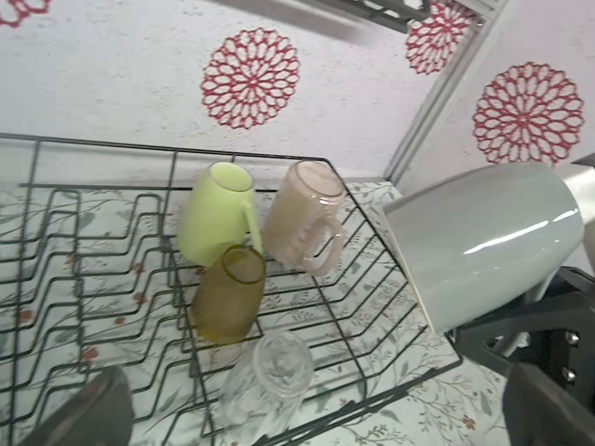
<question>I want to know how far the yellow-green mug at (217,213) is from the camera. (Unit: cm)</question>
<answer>45.6 cm</answer>
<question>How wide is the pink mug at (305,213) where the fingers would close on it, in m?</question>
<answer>0.101 m</answer>
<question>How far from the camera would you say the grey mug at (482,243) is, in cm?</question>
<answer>21.2 cm</answer>
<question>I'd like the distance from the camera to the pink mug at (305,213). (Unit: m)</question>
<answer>0.509 m</answer>
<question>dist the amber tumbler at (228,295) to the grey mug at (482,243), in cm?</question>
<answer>27.6 cm</answer>
